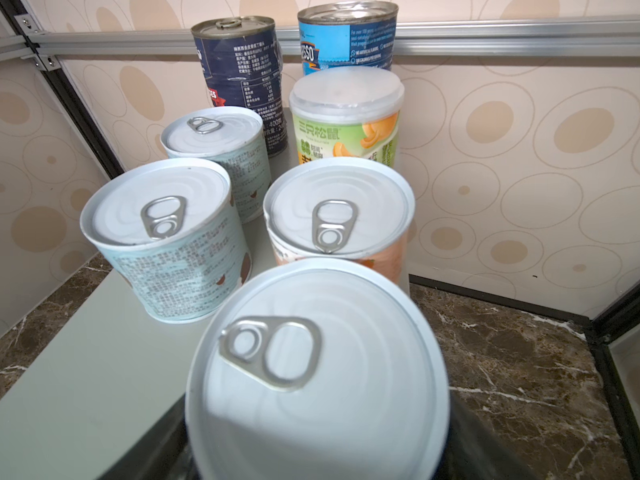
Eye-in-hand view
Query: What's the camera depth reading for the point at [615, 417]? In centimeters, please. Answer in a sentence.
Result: The point at [615, 417] appears at a camera distance of 42.6 centimetres.
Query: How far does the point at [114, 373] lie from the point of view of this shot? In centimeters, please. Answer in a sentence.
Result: The point at [114, 373] lies at roughly 14.2 centimetres from the camera.
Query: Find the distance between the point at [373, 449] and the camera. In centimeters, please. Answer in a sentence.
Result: The picture puts the point at [373, 449] at a depth of 6.5 centimetres.
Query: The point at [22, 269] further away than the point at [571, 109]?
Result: yes
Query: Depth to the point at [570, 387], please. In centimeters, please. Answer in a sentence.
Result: The estimated depth of the point at [570, 387] from the camera is 44.1 centimetres.
